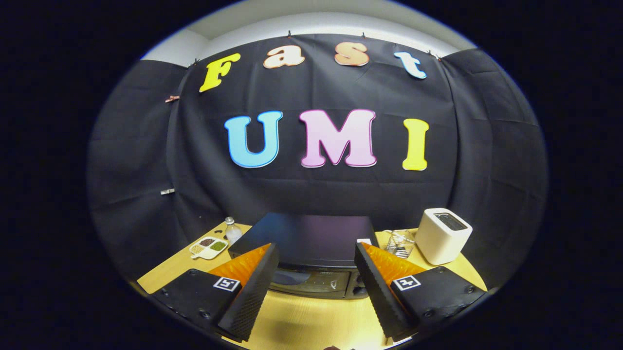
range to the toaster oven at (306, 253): 287 mm
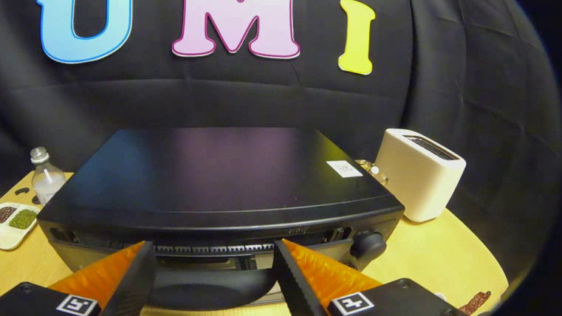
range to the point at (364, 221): 193 mm
